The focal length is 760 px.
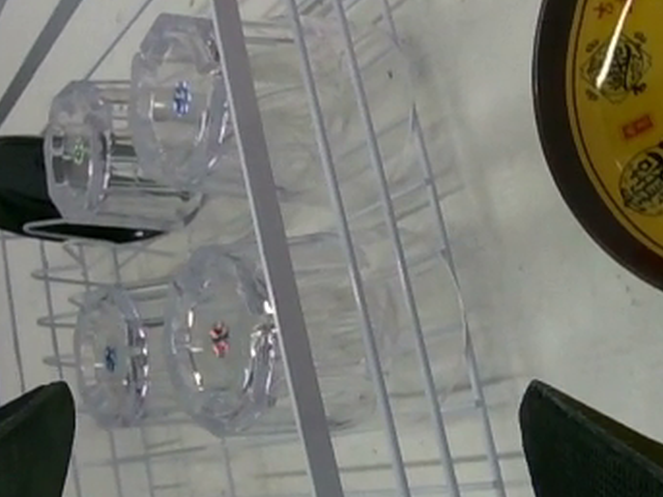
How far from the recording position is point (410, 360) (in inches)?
13.55

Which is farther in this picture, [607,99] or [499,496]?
[499,496]

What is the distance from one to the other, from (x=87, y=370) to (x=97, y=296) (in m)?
0.036

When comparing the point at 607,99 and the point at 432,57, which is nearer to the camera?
the point at 607,99

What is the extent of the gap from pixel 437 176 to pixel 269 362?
0.410 feet

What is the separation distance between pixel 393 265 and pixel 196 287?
10.7 centimetres

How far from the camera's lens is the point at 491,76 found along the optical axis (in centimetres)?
30.4

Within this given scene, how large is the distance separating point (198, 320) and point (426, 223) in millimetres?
112

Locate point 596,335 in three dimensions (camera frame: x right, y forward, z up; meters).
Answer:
(0.094, 0.274, -0.031)

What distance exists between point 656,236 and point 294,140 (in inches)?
5.13

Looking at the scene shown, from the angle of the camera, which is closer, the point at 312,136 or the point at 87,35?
the point at 312,136

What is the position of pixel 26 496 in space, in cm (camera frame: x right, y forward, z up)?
(-4.8, 11.7, -3.9)

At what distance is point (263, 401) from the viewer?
24.7 cm

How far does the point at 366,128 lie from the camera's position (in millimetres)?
286

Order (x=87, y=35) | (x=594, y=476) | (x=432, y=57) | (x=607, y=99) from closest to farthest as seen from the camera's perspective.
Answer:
(x=594, y=476)
(x=607, y=99)
(x=432, y=57)
(x=87, y=35)

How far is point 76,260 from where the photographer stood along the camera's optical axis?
648mm

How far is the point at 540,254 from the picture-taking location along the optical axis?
0.290 metres

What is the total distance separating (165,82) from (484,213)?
136 mm

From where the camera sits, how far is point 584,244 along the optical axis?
0.905 ft

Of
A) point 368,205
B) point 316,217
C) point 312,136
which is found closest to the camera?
point 312,136

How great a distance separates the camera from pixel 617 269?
0.266 m

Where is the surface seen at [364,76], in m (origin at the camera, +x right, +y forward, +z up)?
(0.015, 0.360, 0.080)

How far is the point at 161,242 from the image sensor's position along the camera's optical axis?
529 mm
